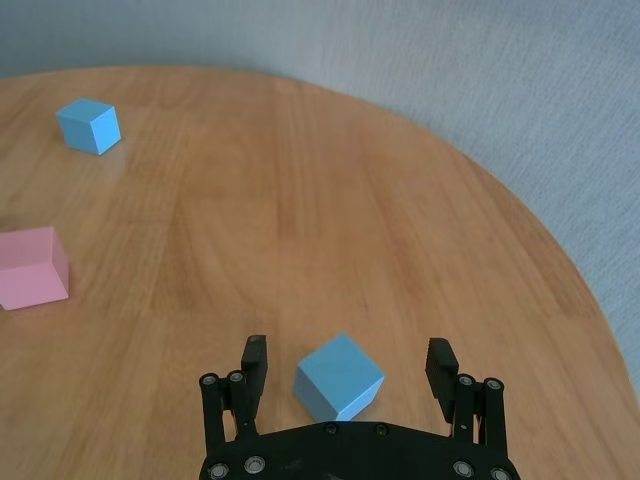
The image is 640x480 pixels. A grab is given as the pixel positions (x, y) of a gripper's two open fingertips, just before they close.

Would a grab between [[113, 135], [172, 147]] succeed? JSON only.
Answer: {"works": false, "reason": "finger_hits_object"}

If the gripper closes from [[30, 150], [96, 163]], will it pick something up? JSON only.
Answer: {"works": false, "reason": "misses"}

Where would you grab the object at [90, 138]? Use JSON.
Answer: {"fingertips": [[50, 156], [129, 118]]}

